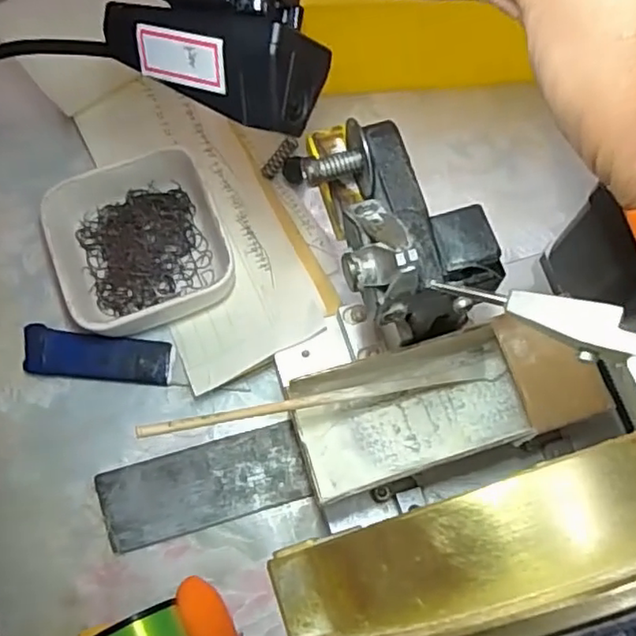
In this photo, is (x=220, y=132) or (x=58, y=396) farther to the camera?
(x=220, y=132)

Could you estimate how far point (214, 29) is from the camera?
195 millimetres

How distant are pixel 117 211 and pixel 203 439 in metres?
0.128

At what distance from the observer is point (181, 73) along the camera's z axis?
0.680ft

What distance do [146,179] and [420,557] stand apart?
0.270 meters

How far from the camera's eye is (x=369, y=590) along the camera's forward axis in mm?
118

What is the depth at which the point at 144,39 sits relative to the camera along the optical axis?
0.687 ft

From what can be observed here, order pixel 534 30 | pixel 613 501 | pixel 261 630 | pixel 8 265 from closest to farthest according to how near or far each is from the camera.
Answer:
pixel 613 501, pixel 534 30, pixel 261 630, pixel 8 265

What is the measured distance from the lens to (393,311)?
20.4 centimetres

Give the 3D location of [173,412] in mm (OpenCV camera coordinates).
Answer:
(-72, 48, 308)

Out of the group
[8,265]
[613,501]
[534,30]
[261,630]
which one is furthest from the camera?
[8,265]

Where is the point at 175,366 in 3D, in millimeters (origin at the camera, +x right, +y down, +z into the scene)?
(-71, 25, 313)

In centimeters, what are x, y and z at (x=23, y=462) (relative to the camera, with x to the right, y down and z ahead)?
(-14.2, 7.0, 29.7)

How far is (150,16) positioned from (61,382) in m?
0.182

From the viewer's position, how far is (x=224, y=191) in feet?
1.148

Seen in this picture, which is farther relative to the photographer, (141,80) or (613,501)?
(141,80)

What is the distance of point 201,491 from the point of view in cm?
29.0

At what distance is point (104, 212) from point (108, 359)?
79 mm

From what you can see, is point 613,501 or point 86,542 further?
point 86,542

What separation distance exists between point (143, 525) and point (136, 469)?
27 mm

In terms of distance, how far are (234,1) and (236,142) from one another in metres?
0.160

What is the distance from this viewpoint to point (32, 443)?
300mm

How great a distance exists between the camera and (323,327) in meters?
0.301
